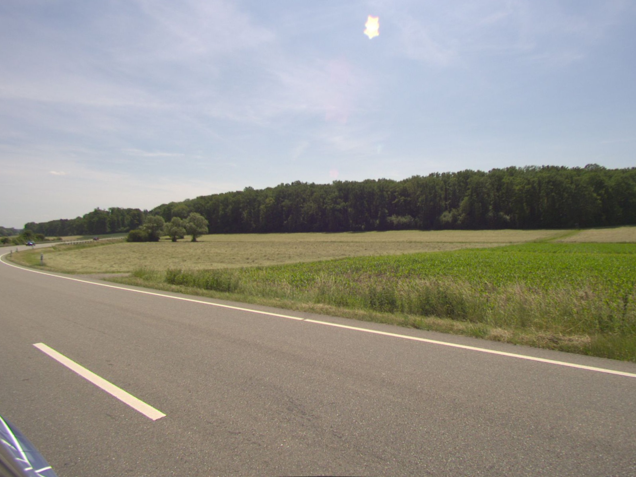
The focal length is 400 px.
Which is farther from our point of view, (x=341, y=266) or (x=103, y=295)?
(x=341, y=266)

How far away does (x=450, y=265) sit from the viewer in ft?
88.3

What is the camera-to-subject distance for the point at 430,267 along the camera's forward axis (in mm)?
25583

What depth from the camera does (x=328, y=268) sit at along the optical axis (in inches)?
1151

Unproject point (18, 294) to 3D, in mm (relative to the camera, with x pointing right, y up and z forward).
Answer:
(-9453, -1720, 12714)

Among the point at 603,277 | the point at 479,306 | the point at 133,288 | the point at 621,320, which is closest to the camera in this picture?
the point at 621,320

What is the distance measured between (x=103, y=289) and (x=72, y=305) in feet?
12.7

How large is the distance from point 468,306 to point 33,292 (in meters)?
13.5

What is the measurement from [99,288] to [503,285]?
16.1 meters

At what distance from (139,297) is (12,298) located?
12.1 ft

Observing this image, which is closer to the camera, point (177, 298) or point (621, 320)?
point (621, 320)

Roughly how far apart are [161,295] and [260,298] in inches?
113

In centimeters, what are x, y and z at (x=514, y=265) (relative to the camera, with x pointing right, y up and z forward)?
(1364, -180, 2721)

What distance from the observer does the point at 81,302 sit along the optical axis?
10691 millimetres

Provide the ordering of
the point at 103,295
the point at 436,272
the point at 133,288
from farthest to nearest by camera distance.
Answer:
the point at 436,272 → the point at 133,288 → the point at 103,295

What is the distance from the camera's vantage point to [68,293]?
512 inches

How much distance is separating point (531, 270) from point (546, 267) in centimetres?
359

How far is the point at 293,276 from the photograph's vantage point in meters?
21.8

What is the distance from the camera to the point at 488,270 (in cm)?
2349

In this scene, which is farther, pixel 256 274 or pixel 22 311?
pixel 256 274

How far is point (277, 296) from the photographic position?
1227 cm

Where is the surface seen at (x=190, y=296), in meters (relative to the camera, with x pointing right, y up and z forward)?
(-3.63, -1.61, 11.43)

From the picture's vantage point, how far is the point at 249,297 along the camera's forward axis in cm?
1158
